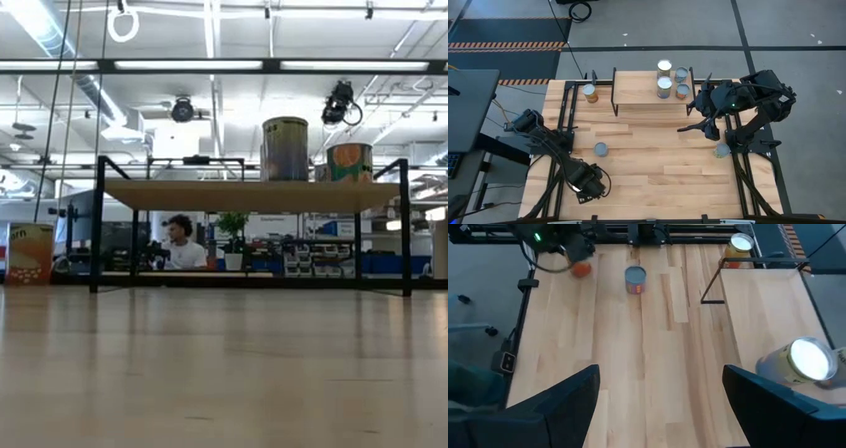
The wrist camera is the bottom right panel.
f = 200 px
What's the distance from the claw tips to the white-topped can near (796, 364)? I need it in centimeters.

27.9 cm

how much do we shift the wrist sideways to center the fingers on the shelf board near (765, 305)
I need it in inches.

10.0 in to the right

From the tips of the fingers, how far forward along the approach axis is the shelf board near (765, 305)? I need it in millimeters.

348 mm

